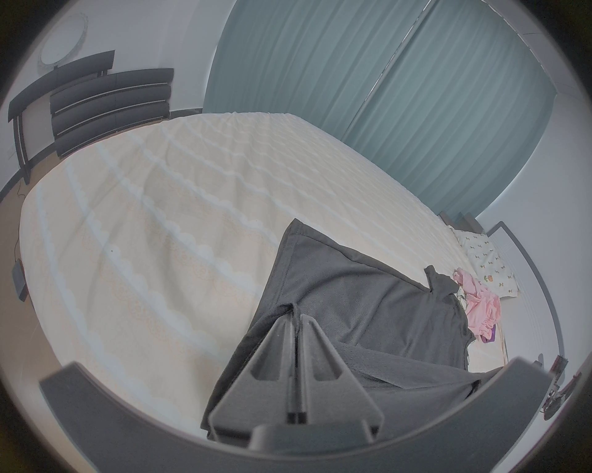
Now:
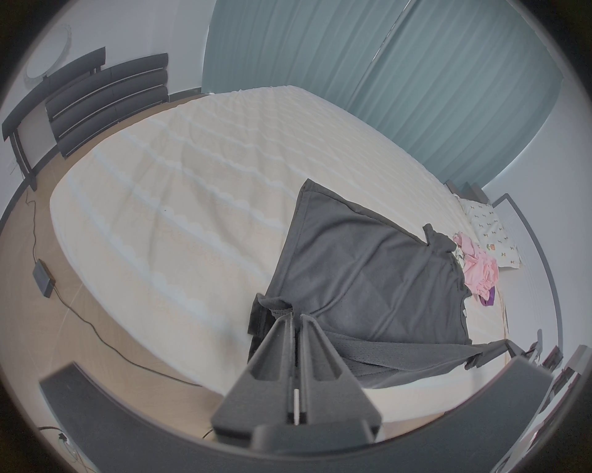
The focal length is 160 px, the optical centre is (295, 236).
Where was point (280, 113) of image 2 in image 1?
[273, 139]
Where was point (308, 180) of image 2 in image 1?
[295, 220]
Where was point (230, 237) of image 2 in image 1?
[182, 300]
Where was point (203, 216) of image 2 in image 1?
[151, 265]
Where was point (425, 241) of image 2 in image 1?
[427, 287]
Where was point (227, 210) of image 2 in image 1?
[183, 260]
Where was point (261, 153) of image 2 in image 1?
[241, 183]
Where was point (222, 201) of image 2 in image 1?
[180, 246]
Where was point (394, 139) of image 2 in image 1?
[388, 171]
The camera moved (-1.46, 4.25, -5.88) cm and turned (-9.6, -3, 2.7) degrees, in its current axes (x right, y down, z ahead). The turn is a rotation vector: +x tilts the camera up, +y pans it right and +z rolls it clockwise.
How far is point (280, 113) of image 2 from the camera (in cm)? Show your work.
Same point in image 1: (273, 139)
Lens distortion: too large to triangulate
Depth by eye ≈ 49.4 cm
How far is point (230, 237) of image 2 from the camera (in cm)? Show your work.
Same point in image 1: (182, 300)
Lens distortion: too large to triangulate
Depth by eye ≈ 20.1 cm
